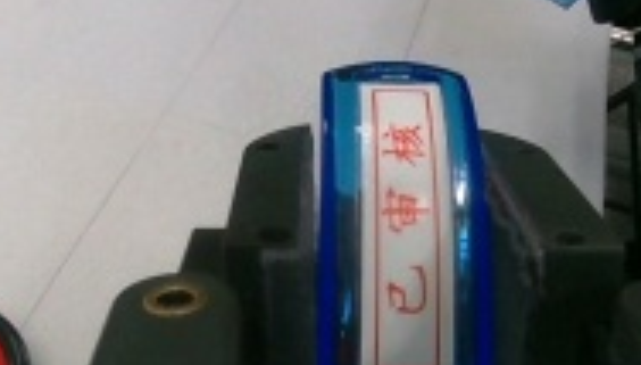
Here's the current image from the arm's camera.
Next, the distance between the blue stamp at (400, 144) and the surface at (42, 141). (in centimetres)
=> About 25.7 centimetres
In this picture, how far from the camera is the surface at (86, 308)? (in centimetres)
=> About 26.1 centimetres
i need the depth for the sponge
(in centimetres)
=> No sponge visible
How far are the surface at (639, 138) and the surface at (557, 257) from each other? (in centimetres)
=> About 86.3 centimetres
